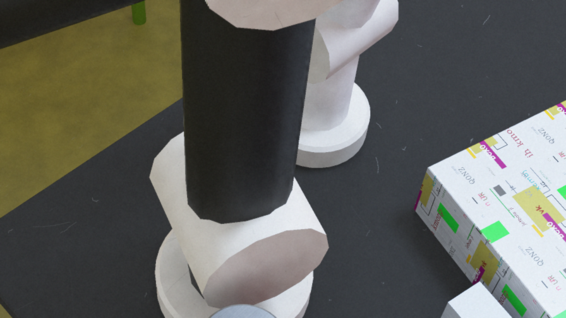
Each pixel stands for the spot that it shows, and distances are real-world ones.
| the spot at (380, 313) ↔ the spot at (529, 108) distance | 31 cm. |
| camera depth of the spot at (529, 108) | 100 cm. |
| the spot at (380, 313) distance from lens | 85 cm. |
